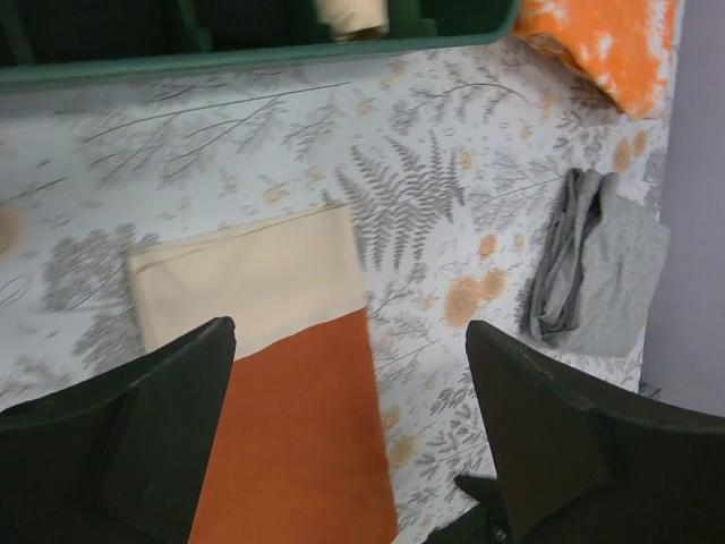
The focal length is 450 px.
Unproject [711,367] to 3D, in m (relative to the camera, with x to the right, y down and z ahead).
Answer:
(0.496, 0.127, 0.608)

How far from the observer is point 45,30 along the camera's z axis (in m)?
0.151

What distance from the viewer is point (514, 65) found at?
1.228 ft

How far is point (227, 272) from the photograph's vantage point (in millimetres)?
268

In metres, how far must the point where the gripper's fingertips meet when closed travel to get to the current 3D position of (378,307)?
0.193

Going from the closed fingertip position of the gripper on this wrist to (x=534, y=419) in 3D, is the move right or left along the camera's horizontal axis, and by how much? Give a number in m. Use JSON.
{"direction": "right", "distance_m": 0.040}

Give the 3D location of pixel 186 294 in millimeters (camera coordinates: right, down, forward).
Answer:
(-97, 10, 258)

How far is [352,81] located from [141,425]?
0.263 m

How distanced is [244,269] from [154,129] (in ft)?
0.301

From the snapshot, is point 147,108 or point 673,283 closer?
point 147,108

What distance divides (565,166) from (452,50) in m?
0.185

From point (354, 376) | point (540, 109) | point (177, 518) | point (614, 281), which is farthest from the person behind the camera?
point (614, 281)

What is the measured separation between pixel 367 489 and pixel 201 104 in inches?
12.27

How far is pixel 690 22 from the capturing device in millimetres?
546

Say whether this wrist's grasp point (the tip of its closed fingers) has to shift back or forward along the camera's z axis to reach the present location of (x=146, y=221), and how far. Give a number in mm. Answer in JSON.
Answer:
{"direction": "forward", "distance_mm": 90}

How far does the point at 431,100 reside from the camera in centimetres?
33.1

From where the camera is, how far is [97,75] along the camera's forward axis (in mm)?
145

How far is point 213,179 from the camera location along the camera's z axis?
0.836ft

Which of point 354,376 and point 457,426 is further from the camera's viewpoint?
point 457,426

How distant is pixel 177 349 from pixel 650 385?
771mm

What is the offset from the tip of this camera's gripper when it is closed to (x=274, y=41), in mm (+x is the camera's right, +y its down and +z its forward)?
(-34, -124, 51)

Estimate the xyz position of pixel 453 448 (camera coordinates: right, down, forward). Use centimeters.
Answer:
(9.7, 16.6, 42.7)

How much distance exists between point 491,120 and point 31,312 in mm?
347

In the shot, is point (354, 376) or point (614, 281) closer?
point (354, 376)

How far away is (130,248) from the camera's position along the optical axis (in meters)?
0.238

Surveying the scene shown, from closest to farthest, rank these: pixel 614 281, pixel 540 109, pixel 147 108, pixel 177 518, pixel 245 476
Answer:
pixel 177 518 < pixel 147 108 < pixel 245 476 < pixel 540 109 < pixel 614 281

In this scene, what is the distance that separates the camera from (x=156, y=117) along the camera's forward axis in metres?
0.233
